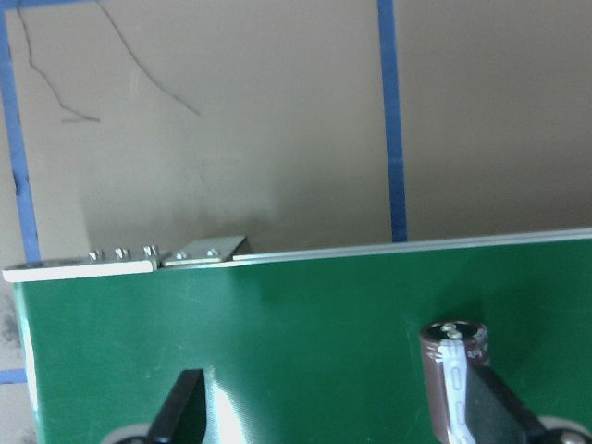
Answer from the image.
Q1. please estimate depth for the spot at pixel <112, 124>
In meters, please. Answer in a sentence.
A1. Seen from the camera, the spot at pixel <112, 124> lies at a depth of 0.261 m.

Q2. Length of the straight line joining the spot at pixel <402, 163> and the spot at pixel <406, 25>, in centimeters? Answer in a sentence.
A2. Measured in 3D, the distance from the spot at pixel <402, 163> to the spot at pixel <406, 25> is 8.0 cm.

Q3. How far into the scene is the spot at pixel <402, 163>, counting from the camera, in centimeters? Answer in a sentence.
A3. The spot at pixel <402, 163> lies at roughly 25.9 cm from the camera.

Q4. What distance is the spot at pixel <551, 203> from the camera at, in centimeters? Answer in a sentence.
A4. From the lens, the spot at pixel <551, 203> is about 25.9 cm away.

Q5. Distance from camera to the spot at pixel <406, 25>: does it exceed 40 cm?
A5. Nope.

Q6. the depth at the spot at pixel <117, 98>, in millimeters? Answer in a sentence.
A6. The spot at pixel <117, 98> sits 259 mm from the camera.

